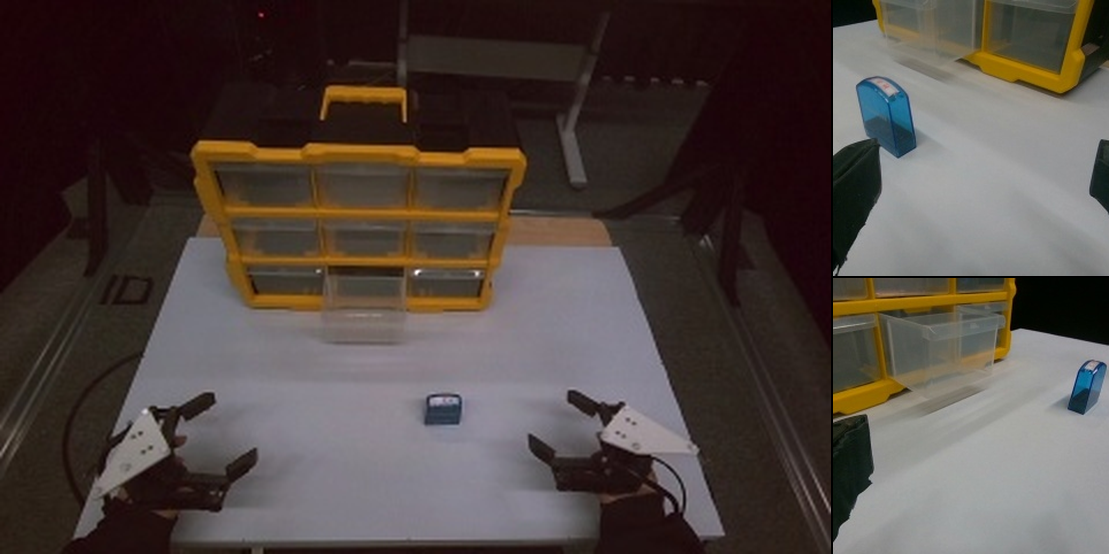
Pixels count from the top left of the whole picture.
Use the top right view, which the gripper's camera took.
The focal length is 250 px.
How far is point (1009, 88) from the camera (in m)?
0.319
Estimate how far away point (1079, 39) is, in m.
0.257
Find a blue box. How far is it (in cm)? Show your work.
Location: (886, 116)
Endpoints: (879, 76), (895, 155)
Size in pixels = √((895 − 879)² + (155 − 76)²) = 81 px
True size ≈ 6.6 cm
Distance = focal length × true size / size in pixels = 250 × 6.6 / 81 = 20.4 cm
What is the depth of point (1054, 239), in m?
0.154
